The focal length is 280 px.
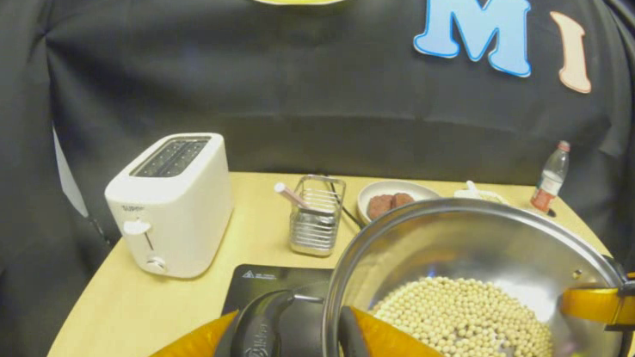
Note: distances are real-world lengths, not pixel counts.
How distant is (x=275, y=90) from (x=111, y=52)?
445 millimetres

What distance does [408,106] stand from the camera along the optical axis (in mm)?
617

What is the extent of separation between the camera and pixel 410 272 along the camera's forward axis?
0.699 feet

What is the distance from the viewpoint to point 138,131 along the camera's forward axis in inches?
23.60

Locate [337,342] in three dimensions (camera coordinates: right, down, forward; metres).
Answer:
(0.011, 0.085, 0.105)

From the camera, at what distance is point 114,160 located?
0.631m

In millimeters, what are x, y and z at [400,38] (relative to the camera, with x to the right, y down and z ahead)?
(195, -359, 527)

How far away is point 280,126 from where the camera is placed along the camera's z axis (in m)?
0.640

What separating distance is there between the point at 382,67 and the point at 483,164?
42.5 cm

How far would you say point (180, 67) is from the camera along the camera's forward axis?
0.528m

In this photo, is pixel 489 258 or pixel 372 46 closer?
pixel 489 258

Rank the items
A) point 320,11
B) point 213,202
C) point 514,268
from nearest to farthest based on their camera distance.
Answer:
1. point 514,268
2. point 213,202
3. point 320,11

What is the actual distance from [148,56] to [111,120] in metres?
0.225

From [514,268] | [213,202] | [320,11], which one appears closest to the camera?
[514,268]

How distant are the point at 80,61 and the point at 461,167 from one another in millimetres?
1097

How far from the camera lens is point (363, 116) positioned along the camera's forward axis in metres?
0.632

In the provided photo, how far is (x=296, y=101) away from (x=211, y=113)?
0.205 m

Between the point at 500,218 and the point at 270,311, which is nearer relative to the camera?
the point at 270,311

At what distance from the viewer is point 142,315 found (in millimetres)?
299

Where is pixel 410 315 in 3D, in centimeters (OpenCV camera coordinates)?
(7.6, 11.9, 18.2)

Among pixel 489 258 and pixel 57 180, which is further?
pixel 57 180

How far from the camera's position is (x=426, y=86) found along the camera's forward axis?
0.590 m

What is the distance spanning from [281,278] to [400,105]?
0.507m
